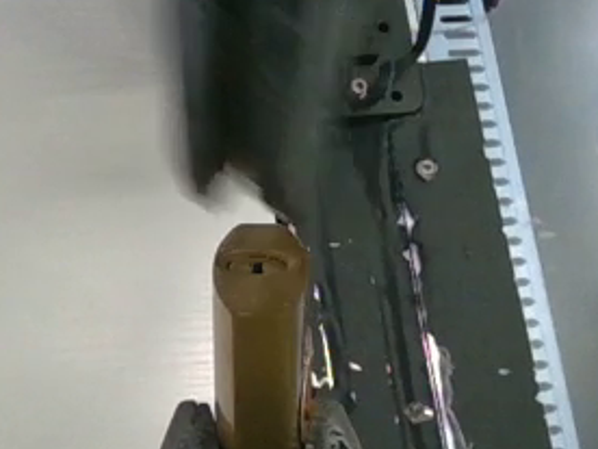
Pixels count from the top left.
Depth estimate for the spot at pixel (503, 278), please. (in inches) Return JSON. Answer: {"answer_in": 19}
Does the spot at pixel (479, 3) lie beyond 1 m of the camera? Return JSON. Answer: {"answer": false}
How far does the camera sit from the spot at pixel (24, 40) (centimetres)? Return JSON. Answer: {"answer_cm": 48}
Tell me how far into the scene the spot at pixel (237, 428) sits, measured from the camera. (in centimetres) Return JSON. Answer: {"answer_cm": 11}
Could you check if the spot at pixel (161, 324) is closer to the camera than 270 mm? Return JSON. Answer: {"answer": false}
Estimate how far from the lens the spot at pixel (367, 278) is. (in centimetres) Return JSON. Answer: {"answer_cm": 47}
